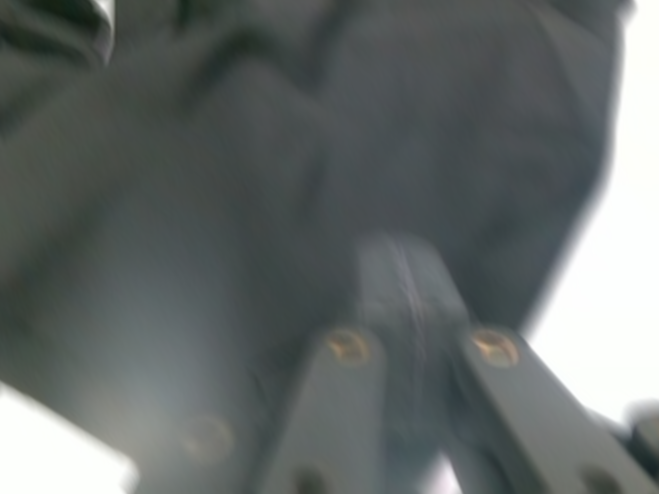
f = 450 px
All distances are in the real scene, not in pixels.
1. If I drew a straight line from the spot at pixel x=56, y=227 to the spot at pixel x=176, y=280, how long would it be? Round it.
4 cm
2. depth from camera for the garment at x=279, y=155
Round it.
14 cm
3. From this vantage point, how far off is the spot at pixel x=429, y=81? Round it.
15 cm
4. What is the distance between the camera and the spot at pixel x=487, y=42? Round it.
15 cm
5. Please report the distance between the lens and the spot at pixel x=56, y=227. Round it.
13 cm
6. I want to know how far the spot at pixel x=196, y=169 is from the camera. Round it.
14 cm
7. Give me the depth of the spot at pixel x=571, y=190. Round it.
13 cm
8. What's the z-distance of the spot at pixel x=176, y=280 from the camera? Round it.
13 cm
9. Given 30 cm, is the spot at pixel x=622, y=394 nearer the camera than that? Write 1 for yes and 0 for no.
1
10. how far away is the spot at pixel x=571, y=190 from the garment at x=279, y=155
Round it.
9 cm
